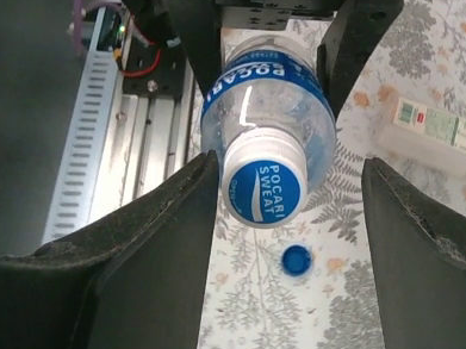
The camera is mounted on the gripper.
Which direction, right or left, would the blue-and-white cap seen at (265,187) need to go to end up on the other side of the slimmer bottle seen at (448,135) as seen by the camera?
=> right
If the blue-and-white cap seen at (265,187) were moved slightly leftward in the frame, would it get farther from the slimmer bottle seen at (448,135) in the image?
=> yes
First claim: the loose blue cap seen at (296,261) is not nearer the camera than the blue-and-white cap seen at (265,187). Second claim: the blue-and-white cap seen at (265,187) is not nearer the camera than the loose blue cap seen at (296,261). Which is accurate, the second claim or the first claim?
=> the first claim
